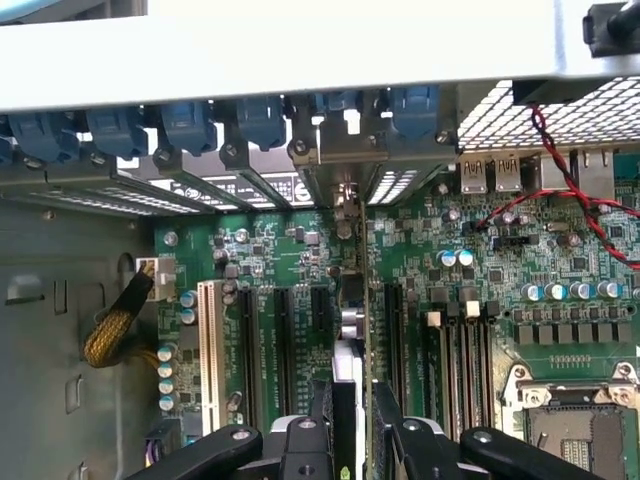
Any idea how far the green motherboard near 270,251 is from the open processor socket near 574,421? Answer: 0.191 m.
Let me know the depth of the open processor socket near 574,421. Answer: 0.211 m.
Work out which of the point at 325,319 and the point at 19,61 is closer to the camera. Answer: The point at 19,61.
What depth does the camera see the point at 454,203 at? Answer: 0.219 m.
Now find how far the point at 623,276 is from the point at 118,464. Answer: 0.284 m.
Estimate depth: the green motherboard near 270,251. Answer: 0.225 m.
